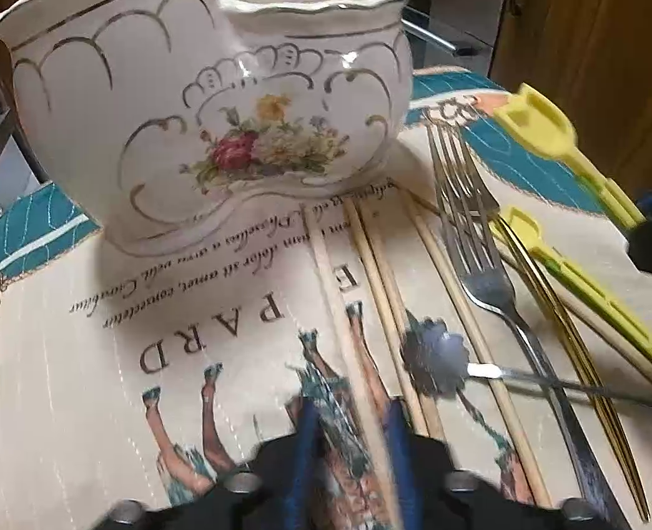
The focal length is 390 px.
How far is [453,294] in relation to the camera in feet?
0.498

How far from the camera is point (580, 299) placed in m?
0.146

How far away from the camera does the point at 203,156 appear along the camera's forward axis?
0.454ft

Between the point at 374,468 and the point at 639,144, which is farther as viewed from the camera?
the point at 639,144

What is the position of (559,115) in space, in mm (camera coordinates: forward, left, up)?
(100, -73, 51)

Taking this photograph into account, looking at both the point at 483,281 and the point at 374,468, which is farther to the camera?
the point at 483,281

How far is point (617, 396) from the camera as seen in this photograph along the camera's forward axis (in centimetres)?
11.6

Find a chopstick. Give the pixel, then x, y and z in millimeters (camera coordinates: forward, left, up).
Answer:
(348, 346), at (139, -8, -30)

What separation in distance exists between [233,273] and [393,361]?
0.077m

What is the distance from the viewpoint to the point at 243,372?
0.134 metres

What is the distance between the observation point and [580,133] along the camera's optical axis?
45.4 centimetres

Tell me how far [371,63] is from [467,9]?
24.65 inches

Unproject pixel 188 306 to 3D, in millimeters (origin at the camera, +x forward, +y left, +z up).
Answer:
(152, 57, -16)

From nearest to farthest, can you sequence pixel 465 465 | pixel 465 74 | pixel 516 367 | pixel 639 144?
pixel 465 465 < pixel 516 367 < pixel 465 74 < pixel 639 144

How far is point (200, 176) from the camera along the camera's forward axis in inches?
5.74

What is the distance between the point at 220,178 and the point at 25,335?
12.5 cm

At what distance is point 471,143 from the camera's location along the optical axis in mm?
218

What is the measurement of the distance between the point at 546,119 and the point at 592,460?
0.122 metres
